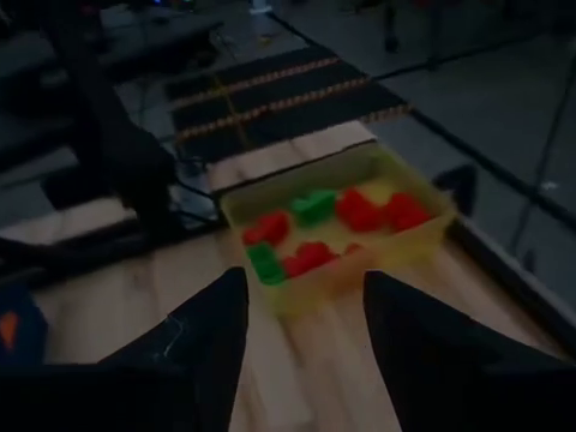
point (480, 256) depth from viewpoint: 48.1 cm
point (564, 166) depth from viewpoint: 187.9 cm
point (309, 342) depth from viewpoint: 43.3 cm
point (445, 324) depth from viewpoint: 7.4 cm
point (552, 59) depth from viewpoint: 270.5 cm
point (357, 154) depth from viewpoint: 60.2 cm
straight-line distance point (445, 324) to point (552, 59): 334.8 cm
